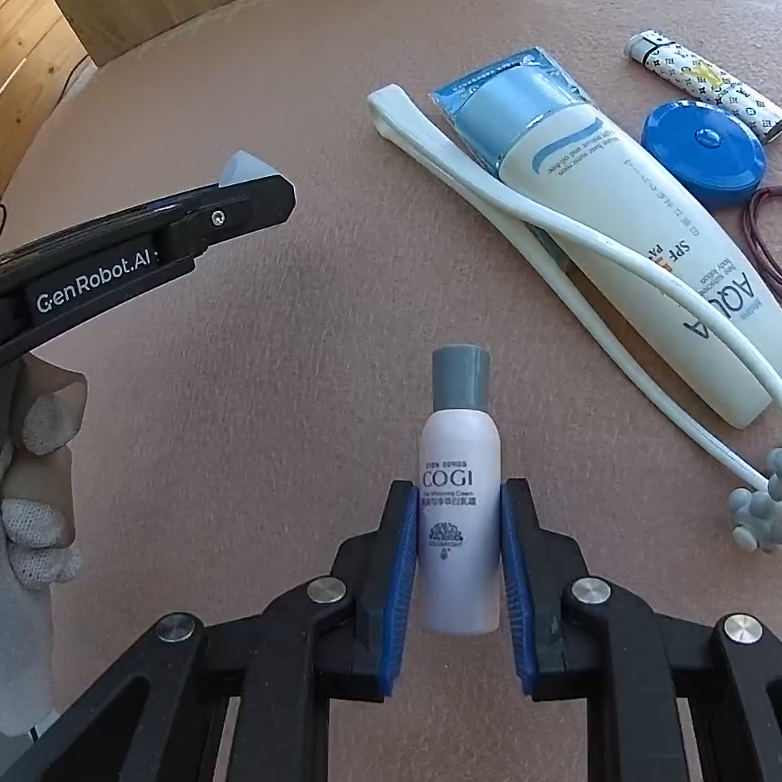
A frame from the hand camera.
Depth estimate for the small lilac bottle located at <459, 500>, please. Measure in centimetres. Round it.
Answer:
Close to 11 cm.
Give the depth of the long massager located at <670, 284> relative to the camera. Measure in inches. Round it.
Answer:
Maybe 5 in.
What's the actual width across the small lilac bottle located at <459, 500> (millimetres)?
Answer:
19 mm or so.
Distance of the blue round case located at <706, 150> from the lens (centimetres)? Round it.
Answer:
It's roughly 15 cm from the lens.
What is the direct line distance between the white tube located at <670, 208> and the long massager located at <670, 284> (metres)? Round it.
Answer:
That's roughly 0.03 m.
